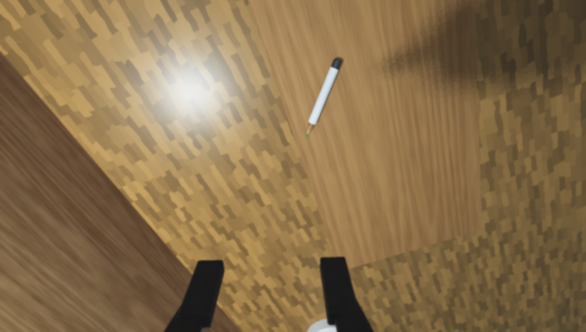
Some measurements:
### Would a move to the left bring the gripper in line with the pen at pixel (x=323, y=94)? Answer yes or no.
No.

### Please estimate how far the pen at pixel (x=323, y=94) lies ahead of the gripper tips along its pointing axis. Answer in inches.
10.5 in.

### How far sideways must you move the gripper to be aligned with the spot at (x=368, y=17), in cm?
Right by 10.4 cm.

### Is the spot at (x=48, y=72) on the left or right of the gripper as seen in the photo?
Left.

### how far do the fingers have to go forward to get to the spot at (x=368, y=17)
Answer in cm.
28.3 cm.

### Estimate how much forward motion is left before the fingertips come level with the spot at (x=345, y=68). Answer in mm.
280 mm.

